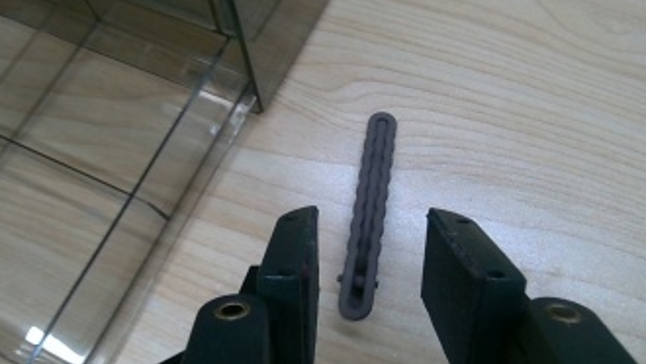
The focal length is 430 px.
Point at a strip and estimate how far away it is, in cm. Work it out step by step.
Location: (369, 208)
Opposite edges: (353, 214), (384, 218)
Span in the image = √((384 - 353)² + (218 - 214)²) = 31 px
Actual span ≈ 1.1 cm
Depth = focal length × actual span / span in the image = 430 × 1.1 / 31 = 15.3 cm
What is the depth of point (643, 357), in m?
0.14
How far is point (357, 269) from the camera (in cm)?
14.2
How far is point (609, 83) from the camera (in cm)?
17.3
